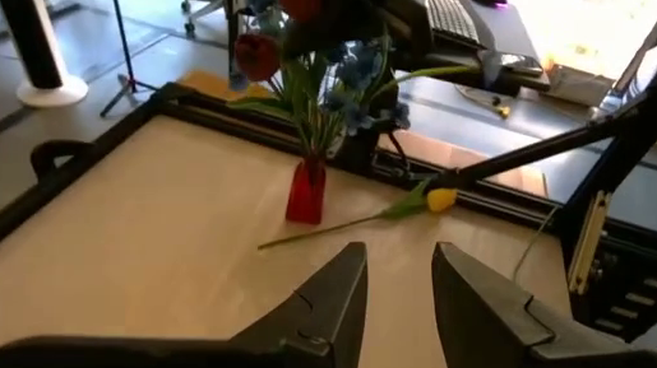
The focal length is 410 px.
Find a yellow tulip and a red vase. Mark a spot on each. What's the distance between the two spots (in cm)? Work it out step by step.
Yellow tulip: pixel (443, 198), depth ≈ 67.0 cm
Red vase: pixel (308, 194), depth ≈ 56.7 cm
Gap across the image ≈ 20.7 cm
Depth gap = 67.0 - 56.7 = 10.3 cm
Distance = √(gap across the image² + depth gap²) = √(20.7² + 10.3²) = 23.1 cm
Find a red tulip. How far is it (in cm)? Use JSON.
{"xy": [258, 54], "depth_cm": 34.3}
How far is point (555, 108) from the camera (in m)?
2.939
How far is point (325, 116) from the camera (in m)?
0.444
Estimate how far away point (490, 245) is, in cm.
64.4
